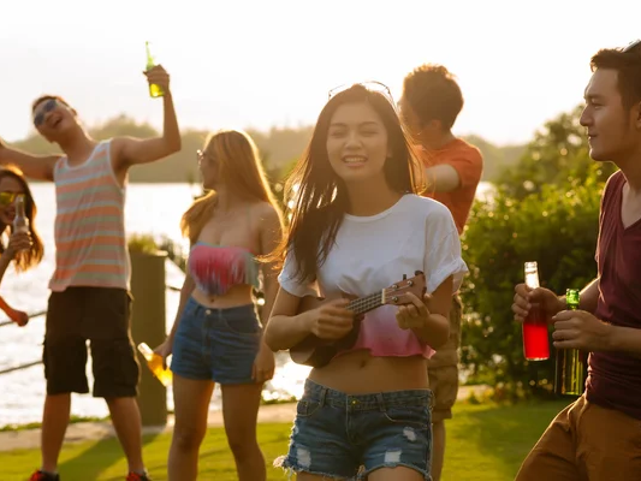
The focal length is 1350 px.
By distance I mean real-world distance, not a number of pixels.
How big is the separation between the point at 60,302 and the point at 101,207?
594mm

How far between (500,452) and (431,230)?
15.1ft

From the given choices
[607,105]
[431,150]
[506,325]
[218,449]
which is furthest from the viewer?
[506,325]

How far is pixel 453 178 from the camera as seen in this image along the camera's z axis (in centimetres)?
627

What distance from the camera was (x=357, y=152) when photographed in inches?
174

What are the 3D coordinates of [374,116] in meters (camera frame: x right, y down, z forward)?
(0.18, -0.41, 4.47)

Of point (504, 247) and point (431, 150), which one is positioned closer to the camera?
point (431, 150)

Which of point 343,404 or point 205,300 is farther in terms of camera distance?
point 205,300

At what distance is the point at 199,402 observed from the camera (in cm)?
669

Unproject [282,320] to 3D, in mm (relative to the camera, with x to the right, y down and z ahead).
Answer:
(-126, 261, 4427)

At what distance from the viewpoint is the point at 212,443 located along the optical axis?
9.59m

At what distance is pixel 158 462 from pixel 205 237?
2453mm

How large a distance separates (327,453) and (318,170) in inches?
38.0

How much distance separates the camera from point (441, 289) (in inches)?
170

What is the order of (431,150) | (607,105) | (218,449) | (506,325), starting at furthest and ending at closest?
1. (506,325)
2. (218,449)
3. (431,150)
4. (607,105)

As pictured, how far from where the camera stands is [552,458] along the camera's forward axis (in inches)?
169

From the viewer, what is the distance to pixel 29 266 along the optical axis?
26.3ft

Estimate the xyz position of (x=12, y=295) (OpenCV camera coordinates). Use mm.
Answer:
(-11126, 1978, 49023)

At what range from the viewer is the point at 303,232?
4.50 meters

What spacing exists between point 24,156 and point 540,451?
4905mm

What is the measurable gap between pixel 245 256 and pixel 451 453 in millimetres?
2610

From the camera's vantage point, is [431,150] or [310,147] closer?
[310,147]

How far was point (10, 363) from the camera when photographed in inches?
911
